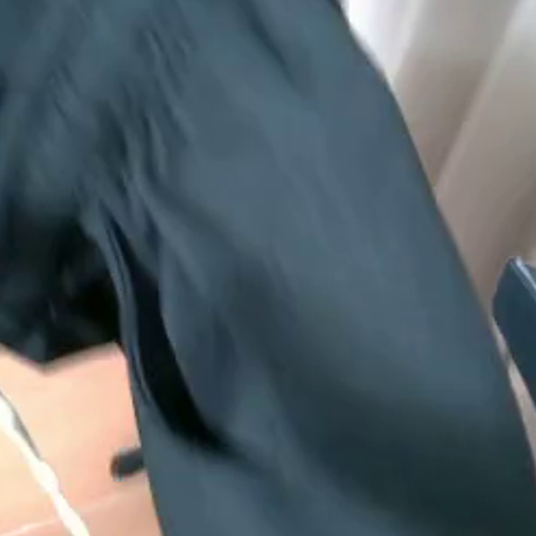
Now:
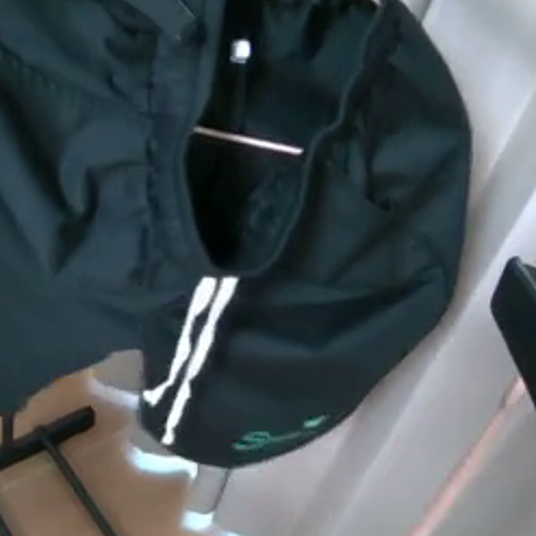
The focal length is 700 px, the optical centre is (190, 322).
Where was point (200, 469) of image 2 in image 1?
hidden
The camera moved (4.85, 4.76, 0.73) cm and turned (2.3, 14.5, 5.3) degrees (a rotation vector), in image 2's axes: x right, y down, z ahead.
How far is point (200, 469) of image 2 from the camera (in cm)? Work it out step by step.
In image 1: hidden, so can't triangulate
Depth by eye ≈ 127.4 cm
